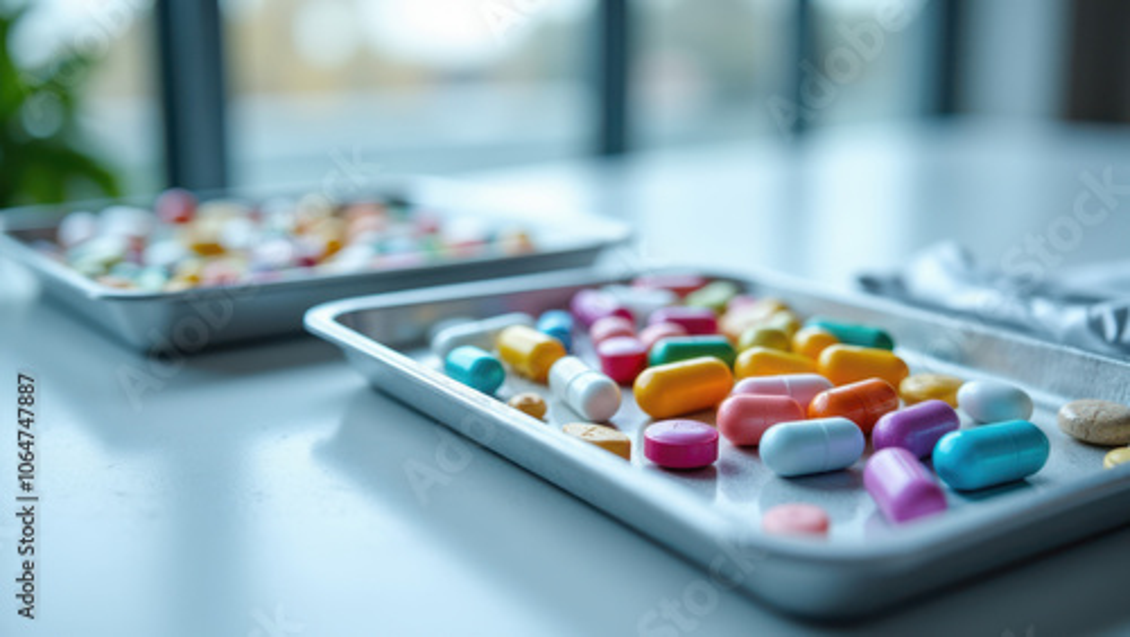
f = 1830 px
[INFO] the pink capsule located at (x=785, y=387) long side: 0.017 metres
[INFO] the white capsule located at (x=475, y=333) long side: 0.020 metres
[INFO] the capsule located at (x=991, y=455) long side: 0.018 metres
